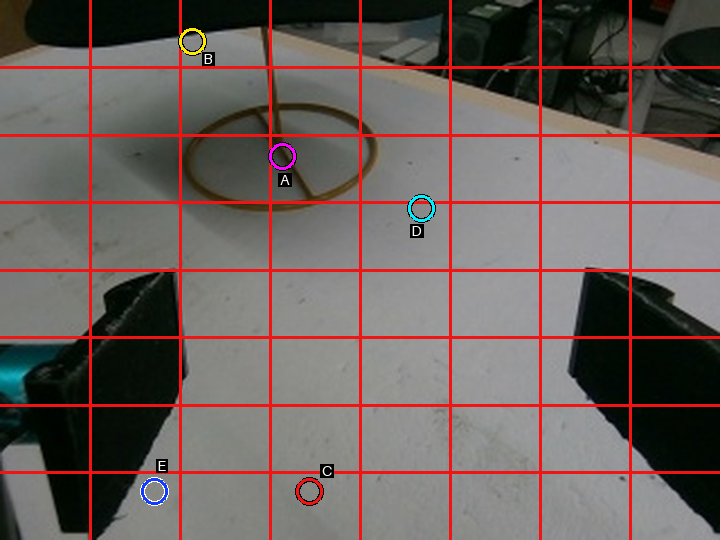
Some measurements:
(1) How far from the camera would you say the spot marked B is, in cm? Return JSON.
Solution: {"result_cm": 58.0}
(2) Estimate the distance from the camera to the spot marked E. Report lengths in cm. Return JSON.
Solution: {"result_cm": 20.7}
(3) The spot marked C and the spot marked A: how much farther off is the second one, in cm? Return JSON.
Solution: {"result_cm": 18.6}
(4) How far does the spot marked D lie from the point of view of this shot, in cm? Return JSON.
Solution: {"result_cm": 34.9}
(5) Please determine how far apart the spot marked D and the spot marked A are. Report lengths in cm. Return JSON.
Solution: {"result_cm": 12.7}
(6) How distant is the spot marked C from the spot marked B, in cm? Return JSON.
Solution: {"result_cm": 55.7}
